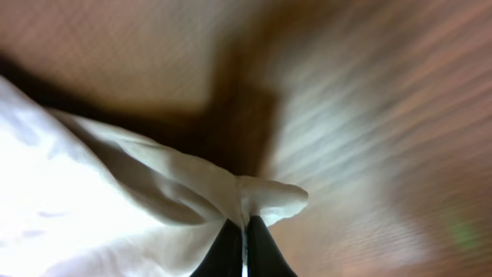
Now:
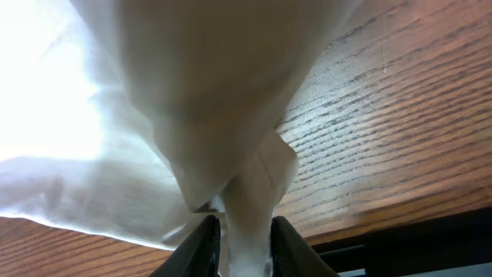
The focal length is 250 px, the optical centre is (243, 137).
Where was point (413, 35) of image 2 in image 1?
[344, 214]
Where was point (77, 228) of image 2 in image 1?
out of view
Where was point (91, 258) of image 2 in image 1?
out of view
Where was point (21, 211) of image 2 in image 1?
out of view
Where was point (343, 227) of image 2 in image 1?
out of view
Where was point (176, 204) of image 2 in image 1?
out of view
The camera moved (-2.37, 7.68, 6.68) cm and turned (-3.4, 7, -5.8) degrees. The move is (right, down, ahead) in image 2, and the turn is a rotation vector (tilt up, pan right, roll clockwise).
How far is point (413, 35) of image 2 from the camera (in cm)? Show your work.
In image 1: (344, 214)
Lens distortion: small
With the camera's turn undone = (344, 214) rotated by (3.4, -7, 5.8) degrees = (302, 203)
Shift in y = 203 - 35 = 168 px
Pixels from centre = 203 - 137 = 66 px
Depth = (focal length * move down - pixels from centre * move ahead) / shift = (250 * 7.68 - 66 * 6.68) / 168 = (1920 - 440.88) / 168 = 1479.12 / 168 = 8.8 cm
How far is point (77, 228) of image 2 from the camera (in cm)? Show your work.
In image 1: out of view, so can't triangulate
Depth by eye: about 15.1 cm
